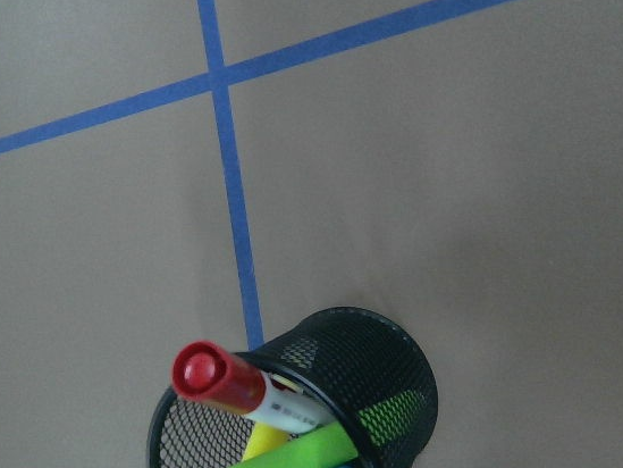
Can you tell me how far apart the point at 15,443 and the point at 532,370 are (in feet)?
1.134

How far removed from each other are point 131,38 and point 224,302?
0.159 metres

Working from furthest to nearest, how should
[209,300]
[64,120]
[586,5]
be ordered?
[64,120], [209,300], [586,5]

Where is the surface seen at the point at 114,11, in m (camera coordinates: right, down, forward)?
(-0.114, -0.128, 0.299)

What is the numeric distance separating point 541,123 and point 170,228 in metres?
0.194

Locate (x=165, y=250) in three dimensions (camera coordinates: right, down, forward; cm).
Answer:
(-8.4, 0.9, 29.7)

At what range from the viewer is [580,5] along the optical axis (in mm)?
208

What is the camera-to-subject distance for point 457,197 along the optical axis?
23.1 centimetres

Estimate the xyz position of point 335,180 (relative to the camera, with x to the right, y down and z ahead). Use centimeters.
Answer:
(1.1, -2.6, 25.3)

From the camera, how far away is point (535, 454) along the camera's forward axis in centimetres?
22.6

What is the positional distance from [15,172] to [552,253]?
324 millimetres

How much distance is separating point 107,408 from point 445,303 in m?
0.221

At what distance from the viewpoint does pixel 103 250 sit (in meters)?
0.315

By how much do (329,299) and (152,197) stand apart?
120mm

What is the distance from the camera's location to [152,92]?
0.959 feet

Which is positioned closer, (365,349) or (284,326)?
(365,349)

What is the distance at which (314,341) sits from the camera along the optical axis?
20.6 centimetres

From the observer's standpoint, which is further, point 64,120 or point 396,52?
point 64,120

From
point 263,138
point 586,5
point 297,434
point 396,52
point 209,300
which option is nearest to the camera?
point 297,434

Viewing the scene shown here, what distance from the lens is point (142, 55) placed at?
29.3 centimetres

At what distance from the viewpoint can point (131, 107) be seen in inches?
11.78

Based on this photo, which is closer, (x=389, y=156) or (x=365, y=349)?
(x=365, y=349)

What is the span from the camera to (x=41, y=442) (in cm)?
35.0
